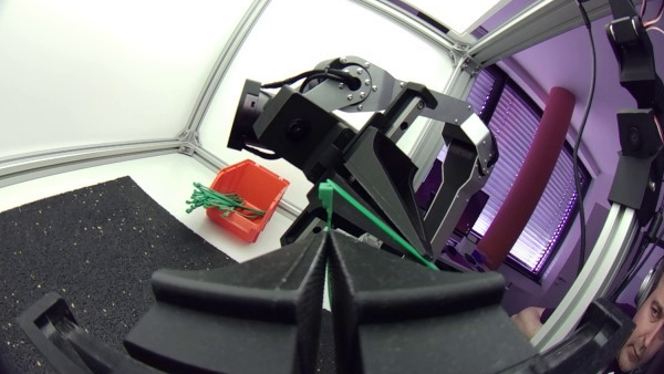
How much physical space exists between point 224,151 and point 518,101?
3.05 metres

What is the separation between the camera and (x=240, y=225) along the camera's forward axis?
0.50m

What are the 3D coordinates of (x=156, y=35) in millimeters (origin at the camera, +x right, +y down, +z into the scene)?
(-429, -360, 416)

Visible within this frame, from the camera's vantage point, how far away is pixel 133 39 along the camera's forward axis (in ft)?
1.16

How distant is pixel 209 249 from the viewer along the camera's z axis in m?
0.43

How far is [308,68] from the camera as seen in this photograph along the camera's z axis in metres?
0.74

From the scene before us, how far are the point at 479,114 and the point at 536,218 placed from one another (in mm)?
1672

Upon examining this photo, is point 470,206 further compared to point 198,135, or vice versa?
point 470,206

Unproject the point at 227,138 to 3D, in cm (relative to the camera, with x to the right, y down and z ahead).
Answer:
(-36.2, -16.3, 80.3)

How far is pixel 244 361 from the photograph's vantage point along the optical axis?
3.3 cm

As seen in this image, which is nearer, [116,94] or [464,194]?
[464,194]

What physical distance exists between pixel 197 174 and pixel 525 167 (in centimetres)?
262.7

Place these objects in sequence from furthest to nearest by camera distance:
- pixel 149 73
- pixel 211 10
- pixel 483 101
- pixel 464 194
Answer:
pixel 483 101 → pixel 211 10 → pixel 149 73 → pixel 464 194

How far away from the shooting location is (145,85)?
0.48 metres

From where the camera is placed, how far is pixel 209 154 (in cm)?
79.7

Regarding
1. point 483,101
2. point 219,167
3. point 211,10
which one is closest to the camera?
point 211,10

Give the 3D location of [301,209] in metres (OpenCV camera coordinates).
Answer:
(-0.100, 0.075, 0.821)

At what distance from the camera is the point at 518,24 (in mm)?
359

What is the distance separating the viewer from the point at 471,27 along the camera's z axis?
0.54 meters

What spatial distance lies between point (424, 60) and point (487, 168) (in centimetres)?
53.6

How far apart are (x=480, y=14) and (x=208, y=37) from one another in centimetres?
79.7

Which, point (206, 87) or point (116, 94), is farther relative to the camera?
point (206, 87)

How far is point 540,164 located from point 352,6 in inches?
90.14
